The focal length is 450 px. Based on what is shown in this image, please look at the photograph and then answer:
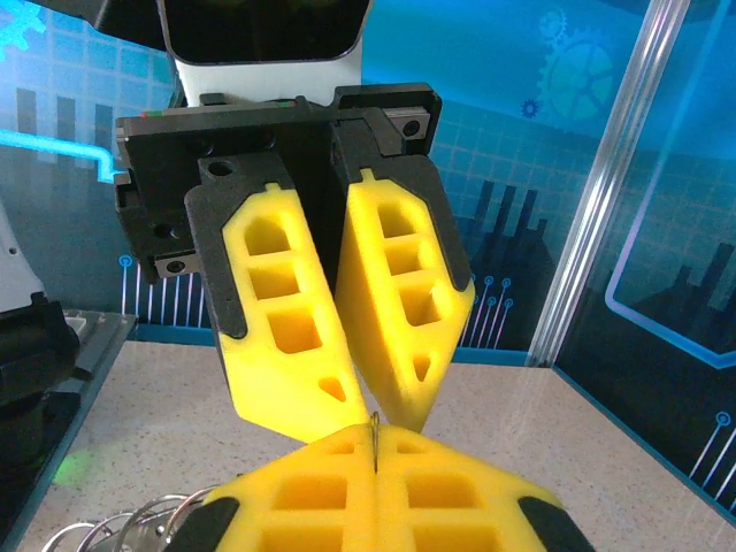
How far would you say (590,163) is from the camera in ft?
2.55

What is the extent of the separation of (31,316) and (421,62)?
0.58 meters

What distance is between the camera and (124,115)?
1.934 feet

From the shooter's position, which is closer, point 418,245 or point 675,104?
point 418,245

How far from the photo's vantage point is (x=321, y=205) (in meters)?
0.14

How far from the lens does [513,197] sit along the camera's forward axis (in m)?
0.77

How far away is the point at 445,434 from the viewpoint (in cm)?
56.3

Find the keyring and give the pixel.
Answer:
(374,428)

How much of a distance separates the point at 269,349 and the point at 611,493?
57.2 centimetres

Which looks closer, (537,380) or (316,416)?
(316,416)

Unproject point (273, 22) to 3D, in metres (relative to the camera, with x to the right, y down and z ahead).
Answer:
(-0.023, -0.062, 0.106)

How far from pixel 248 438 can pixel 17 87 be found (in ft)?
1.70

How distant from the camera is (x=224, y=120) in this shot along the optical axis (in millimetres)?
117

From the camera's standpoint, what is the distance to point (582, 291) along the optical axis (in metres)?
0.82

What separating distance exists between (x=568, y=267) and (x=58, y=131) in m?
0.82

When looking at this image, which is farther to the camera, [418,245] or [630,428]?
[630,428]

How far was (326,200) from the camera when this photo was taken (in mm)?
140

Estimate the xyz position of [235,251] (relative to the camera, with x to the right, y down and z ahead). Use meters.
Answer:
(-0.030, -0.007, 0.101)
